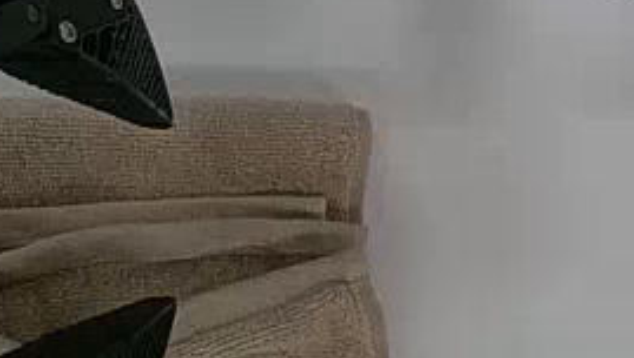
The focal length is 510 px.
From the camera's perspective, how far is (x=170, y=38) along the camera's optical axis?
247mm

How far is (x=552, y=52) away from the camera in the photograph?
0.903 ft

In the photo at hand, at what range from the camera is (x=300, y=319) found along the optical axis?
22.5 cm

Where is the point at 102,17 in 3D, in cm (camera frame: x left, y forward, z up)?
(5.7, 14.5, 4.3)

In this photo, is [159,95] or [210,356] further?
[210,356]

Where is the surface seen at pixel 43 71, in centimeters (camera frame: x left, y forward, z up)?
(7.3, 14.6, 2.9)

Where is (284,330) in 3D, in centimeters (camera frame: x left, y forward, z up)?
(1.4, 22.5, -6.7)

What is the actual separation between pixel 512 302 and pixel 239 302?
151 millimetres

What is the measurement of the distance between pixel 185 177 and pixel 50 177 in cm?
5.6

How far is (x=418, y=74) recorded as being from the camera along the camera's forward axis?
0.265 meters

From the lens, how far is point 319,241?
0.770 ft

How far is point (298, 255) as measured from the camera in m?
0.237

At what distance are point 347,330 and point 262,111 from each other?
0.107 metres

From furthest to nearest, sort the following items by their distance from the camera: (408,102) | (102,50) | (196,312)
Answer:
(408,102) > (196,312) > (102,50)

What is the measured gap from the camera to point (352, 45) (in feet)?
0.852

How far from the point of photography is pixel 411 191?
26.4 cm

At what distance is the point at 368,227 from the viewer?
0.262 meters

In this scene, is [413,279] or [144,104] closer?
[144,104]

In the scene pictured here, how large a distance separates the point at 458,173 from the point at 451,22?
0.079 metres

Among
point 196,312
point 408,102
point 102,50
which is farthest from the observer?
point 408,102

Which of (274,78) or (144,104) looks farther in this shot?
(274,78)

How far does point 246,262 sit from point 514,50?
18.0 centimetres

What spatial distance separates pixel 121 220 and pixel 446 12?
0.188 m
